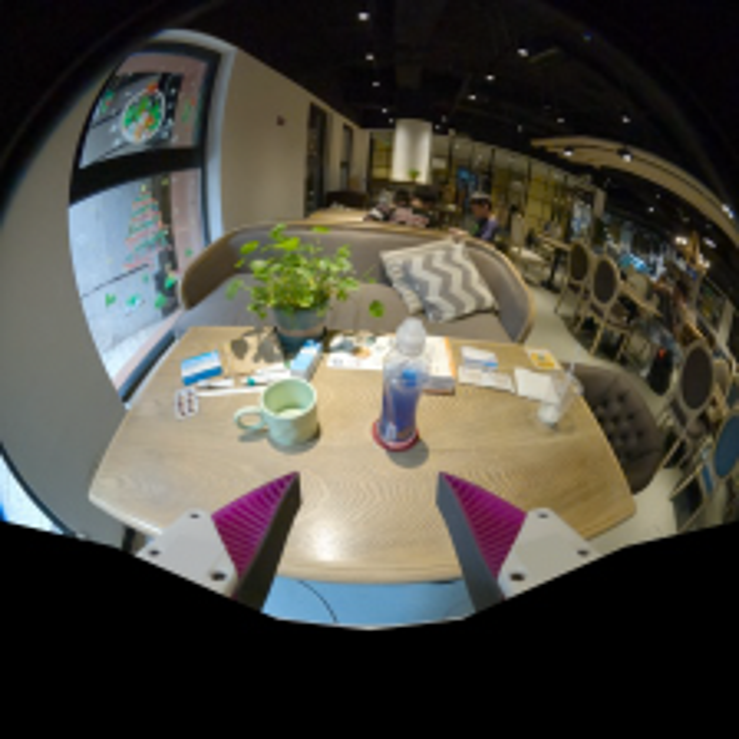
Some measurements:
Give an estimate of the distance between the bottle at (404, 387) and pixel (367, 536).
0.228 metres
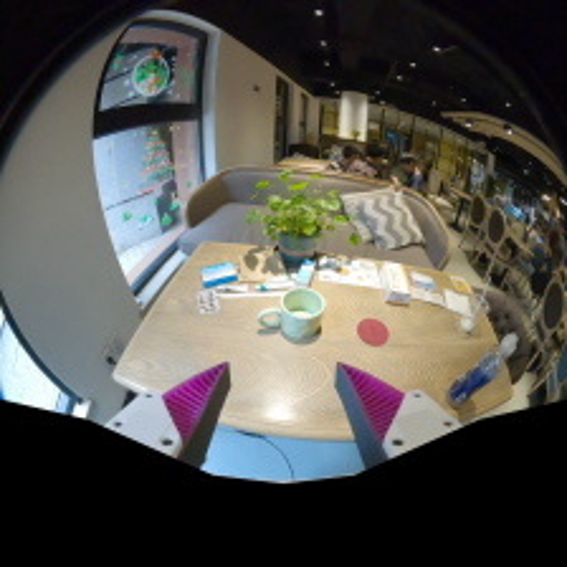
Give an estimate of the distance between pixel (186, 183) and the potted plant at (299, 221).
1.393 metres
